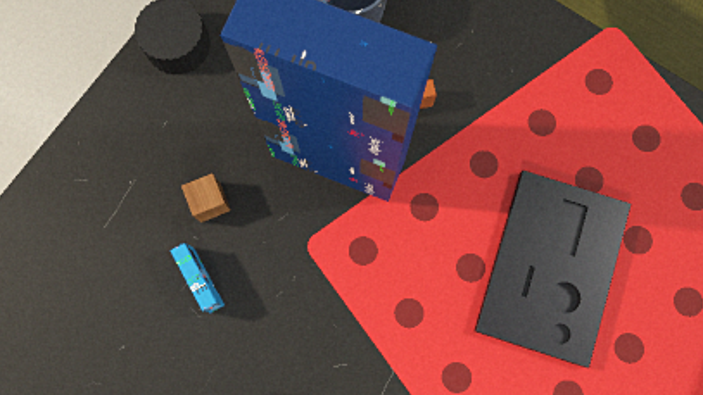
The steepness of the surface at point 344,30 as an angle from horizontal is 0°.
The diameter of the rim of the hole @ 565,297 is 2.4cm.
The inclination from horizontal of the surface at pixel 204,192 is 0°.
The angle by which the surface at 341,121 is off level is 90°.
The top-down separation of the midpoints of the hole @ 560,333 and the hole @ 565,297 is 2.8cm.
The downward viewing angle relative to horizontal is 76°.
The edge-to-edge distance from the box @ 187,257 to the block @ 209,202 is 2.1cm.
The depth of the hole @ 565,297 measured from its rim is 0.7cm.
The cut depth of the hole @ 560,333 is 0.5cm.
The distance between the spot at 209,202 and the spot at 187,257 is 4.5cm.
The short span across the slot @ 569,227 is 2.0cm.
